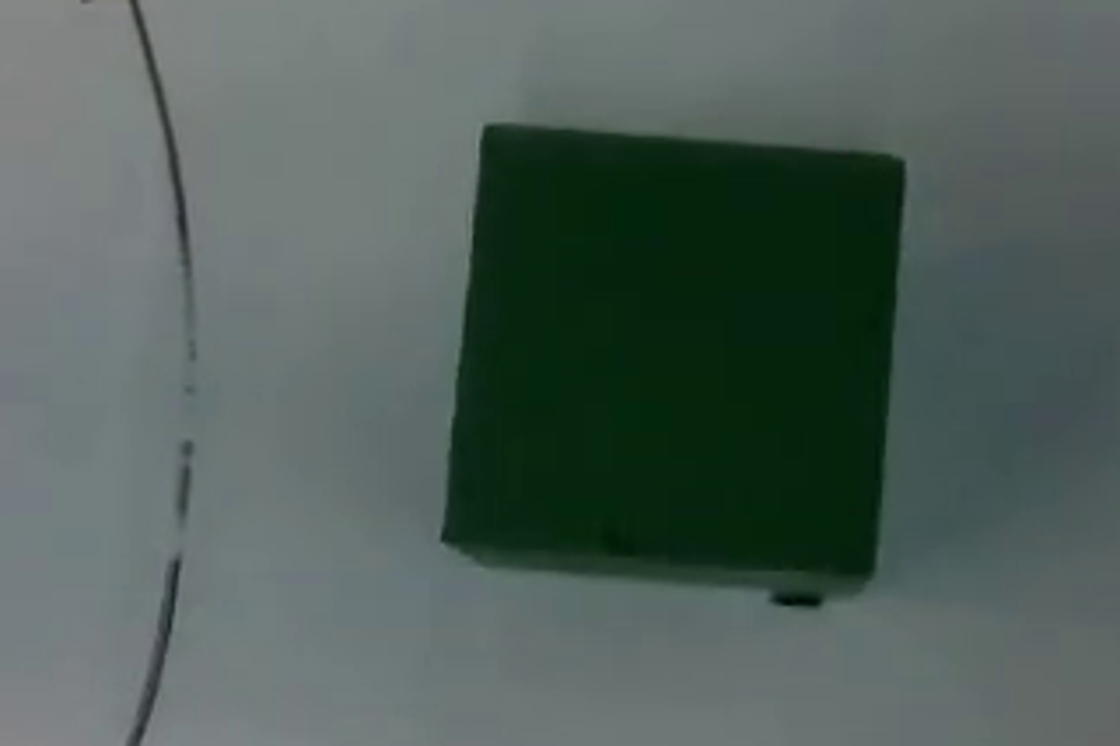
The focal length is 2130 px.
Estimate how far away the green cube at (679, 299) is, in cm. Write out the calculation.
Physical size ≈ 5.1 cm
Edge pixels: (658, 575), (692, 142)
Apparent size = √((692 - 658)² + (575 - 142)²) = 434 px
Depth = focal length × physical size / apparent size = 2130 × 5.1 / 434 = 25.0 cm
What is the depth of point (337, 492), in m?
0.296
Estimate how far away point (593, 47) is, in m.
0.304
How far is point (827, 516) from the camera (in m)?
0.241
